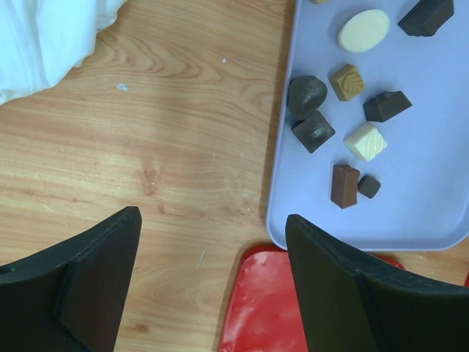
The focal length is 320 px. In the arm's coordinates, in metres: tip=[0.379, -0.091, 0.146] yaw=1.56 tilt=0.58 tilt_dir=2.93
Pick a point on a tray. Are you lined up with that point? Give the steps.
Tray: pixel (453, 69)
Where the gripper would land: (194, 154)
Gap right in the picture ≈ 0.223 m
Gap up in the picture ≈ 0.076 m
Picture right, in the arm's axes = (cos(yaw), sin(yaw)) = (cos(1.56), sin(1.56)) = (0.011, 1.000)
Picture up, in the arm's axes = (-sin(yaw), cos(yaw)) = (-1.000, 0.011)
Move = gap right × picture right + gap up × picture up = 0.223 × (0.011, 1.000) + 0.076 × (-1.000, 0.011) = (-0.074, 0.224) m
Goal = tip + move = (0.379, -0.091) + (-0.074, 0.224) = (0.305, 0.133) m
Distance to move = √((-0.074)² + 0.224²) = 0.236 m
Lined up (within 0.02 m)? 0.236 ≥ 0.02, so no
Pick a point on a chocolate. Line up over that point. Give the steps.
Chocolate: pixel (344, 172)
Where the gripper would land: (194, 154)
Gap right in the picture ≈ 0.130 m
Gap up in the picture ≈ -0.012 m
Picture right, in the arm's axes = (cos(yaw), sin(yaw)) = (cos(1.56), sin(1.56)) = (0.011, 1.000)
Picture up, in the arm's axes = (-sin(yaw), cos(yaw)) = (-1.000, 0.011)
Move = gap right × picture right + gap up × picture up = 0.130 × (0.011, 1.000) + (-0.012) × (-1.000, 0.011) = (0.013, 0.130) m
Goal = tip + move = (0.379, -0.091) + (0.013, 0.130) = (0.392, 0.039) m
Distance to move = √(0.013² + 0.130²) = 0.131 m
Lined up before the move (within 0.02 m)? 0.131 ≥ 0.02, so no
